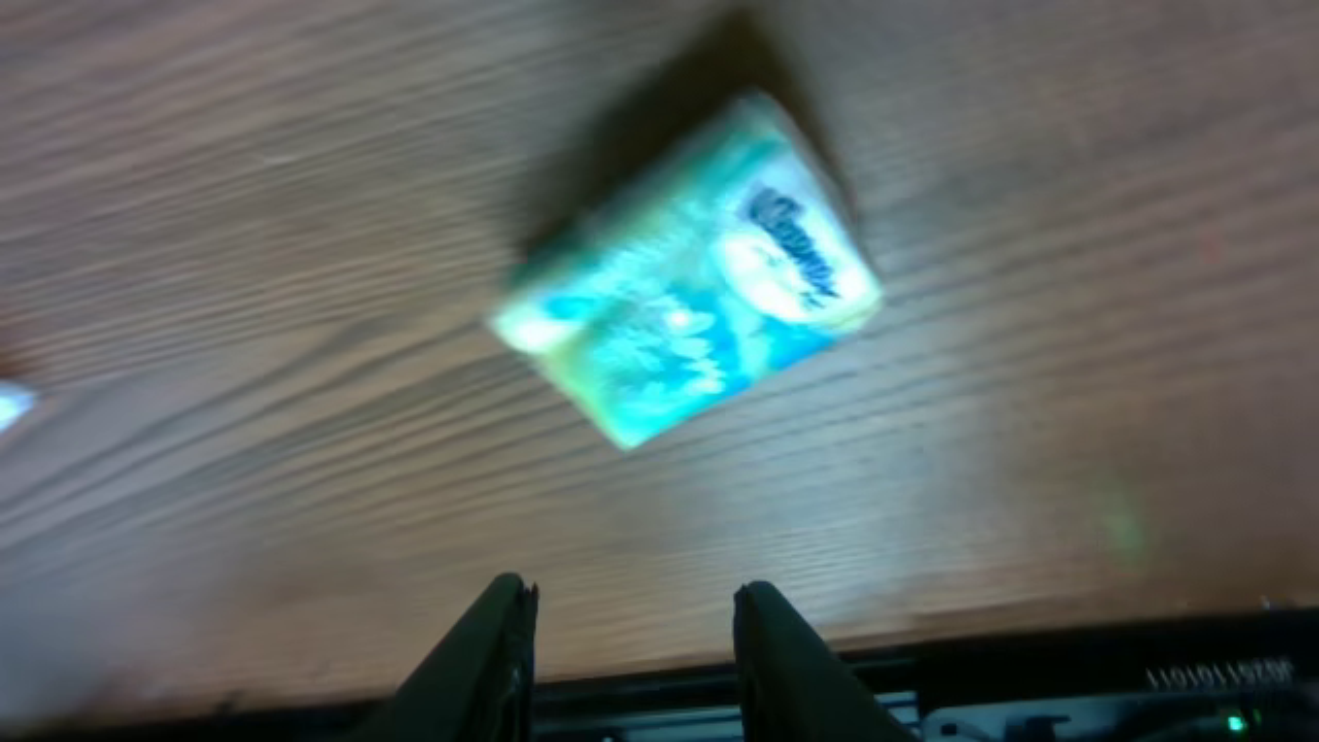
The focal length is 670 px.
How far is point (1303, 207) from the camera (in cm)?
14.8
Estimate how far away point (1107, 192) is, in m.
0.150
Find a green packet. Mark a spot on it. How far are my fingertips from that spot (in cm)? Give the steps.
Where the fingertips would meet: at (652, 614), depth: about 9.5 cm
Green packet: at (707, 281), depth: about 13.6 cm
Ahead = object depth - fingertip depth = 13.6 - 9.5 = 4.1 cm
Right of the fingertips: about 1.1 cm
Down from the fingertips: about -5.2 cm
Straight-line distance = sqrt(ahead^2 + right^2 + down^2) = sqrt(4.1^2 + 1.1^2 + (-5.2)^2) = 6.7 cm
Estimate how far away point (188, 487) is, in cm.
24.3
